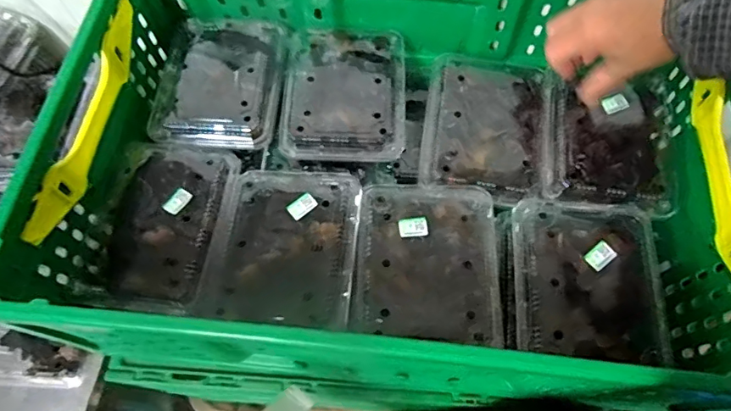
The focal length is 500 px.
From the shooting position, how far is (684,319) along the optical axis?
1.616ft

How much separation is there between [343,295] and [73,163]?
0.901ft

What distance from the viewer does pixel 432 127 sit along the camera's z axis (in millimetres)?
546

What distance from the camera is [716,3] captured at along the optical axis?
1.157 ft

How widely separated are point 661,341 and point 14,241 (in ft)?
1.800

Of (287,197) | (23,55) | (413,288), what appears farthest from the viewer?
(23,55)

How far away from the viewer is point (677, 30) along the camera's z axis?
0.387m

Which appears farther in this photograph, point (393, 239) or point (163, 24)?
point (163, 24)

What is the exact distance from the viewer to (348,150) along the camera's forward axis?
21.29 inches

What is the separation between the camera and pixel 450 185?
51.1 centimetres

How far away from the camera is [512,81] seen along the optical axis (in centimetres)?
56.8

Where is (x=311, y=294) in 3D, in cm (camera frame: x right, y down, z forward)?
(-4.9, 8.2, 46.7)

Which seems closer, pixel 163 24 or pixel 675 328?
pixel 675 328

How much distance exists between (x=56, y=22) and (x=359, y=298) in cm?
60.3

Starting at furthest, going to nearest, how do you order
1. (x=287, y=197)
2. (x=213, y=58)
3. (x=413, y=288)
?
1. (x=213, y=58)
2. (x=287, y=197)
3. (x=413, y=288)

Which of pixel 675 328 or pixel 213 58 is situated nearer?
pixel 675 328

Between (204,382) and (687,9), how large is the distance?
1.874 ft

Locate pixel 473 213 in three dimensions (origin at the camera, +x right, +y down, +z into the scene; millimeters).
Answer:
(111, 8, 510)

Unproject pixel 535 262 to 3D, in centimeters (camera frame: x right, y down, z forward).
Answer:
(15.5, 5.2, 45.6)

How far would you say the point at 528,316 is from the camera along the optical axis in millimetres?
448

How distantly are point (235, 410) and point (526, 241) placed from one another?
0.598 metres

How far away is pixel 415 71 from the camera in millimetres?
634

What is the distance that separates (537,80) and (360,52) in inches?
8.26
